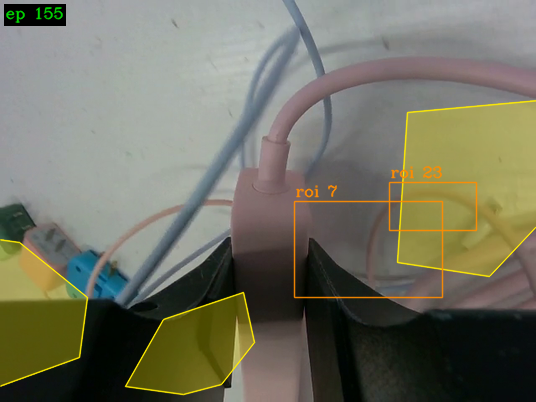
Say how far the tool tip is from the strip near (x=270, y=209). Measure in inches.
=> 1.5
